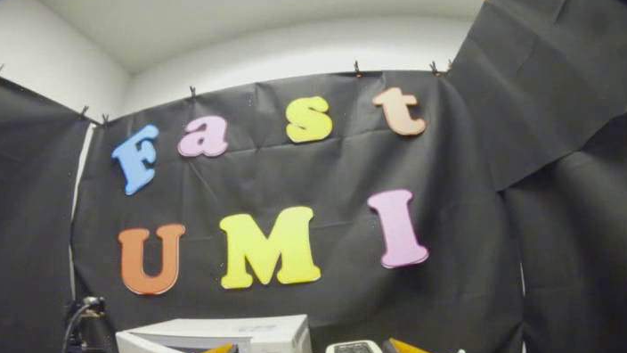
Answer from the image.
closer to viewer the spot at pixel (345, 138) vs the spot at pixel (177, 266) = the spot at pixel (177, 266)
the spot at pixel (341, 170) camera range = 110 cm
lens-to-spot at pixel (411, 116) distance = 118 cm
